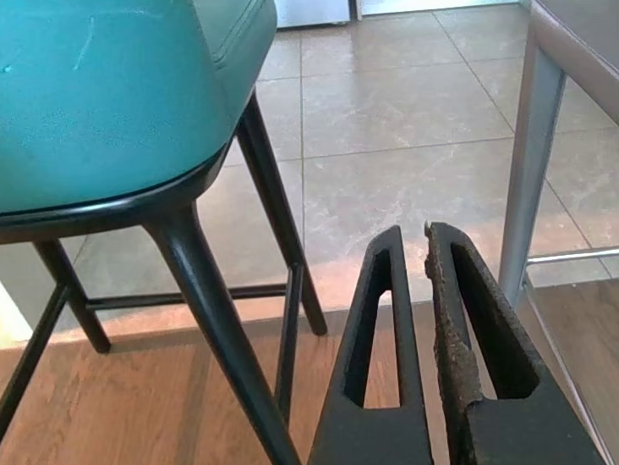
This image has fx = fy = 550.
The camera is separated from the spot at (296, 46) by 221 centimeters.
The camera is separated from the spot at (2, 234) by 39 centimeters.
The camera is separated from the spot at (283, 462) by 61 centimeters.
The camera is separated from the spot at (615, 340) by 88 centimeters.
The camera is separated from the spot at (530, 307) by 97 centimeters.
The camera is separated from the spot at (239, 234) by 126 centimeters.
